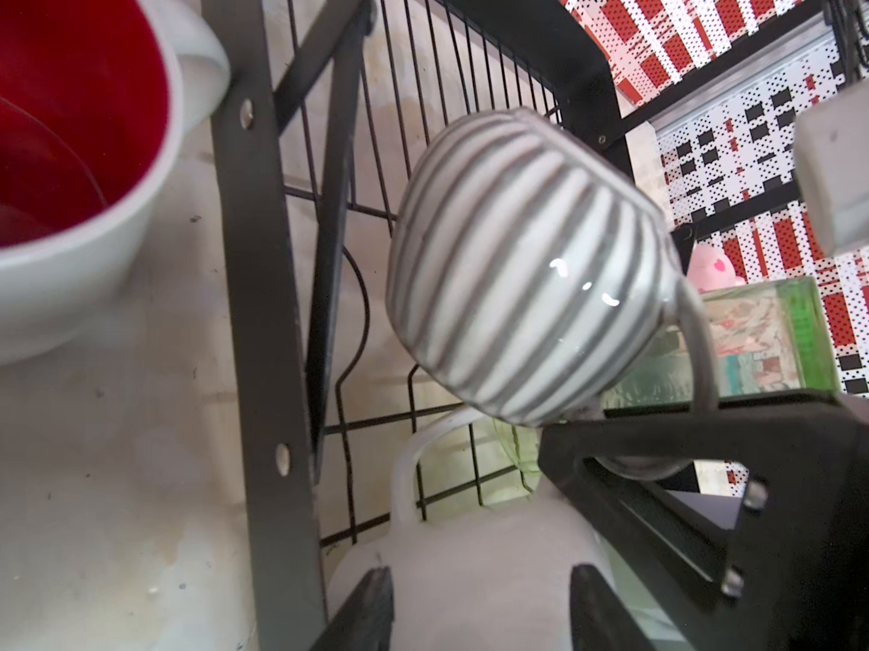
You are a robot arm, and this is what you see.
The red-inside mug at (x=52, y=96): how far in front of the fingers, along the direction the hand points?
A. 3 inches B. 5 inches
A
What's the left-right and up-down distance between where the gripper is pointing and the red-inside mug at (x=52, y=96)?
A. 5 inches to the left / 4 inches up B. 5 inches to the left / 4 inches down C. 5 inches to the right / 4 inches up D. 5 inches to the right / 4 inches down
A
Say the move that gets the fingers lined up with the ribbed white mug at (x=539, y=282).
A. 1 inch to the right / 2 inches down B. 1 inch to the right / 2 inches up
B
